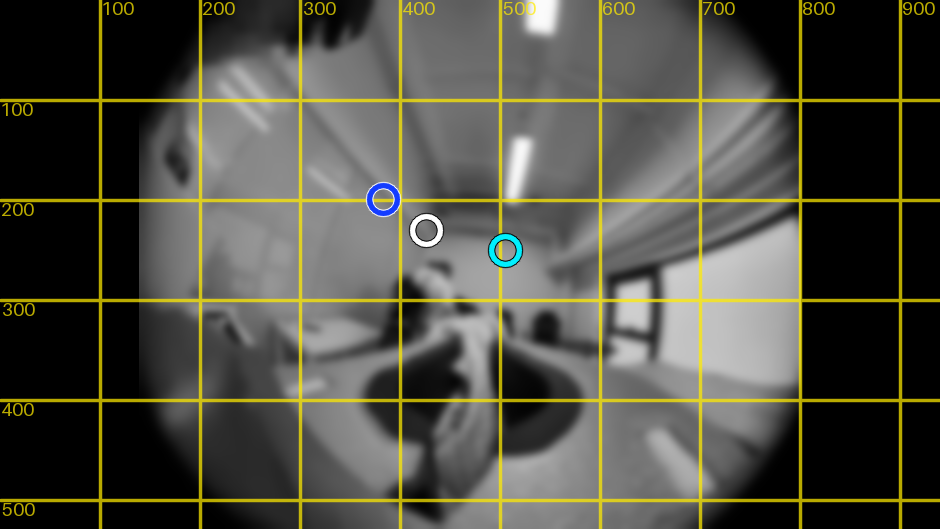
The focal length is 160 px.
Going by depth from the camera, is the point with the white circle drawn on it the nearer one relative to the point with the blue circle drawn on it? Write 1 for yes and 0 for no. 0
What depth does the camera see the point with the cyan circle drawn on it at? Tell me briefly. Roughly 3.7m from the viewpoint.
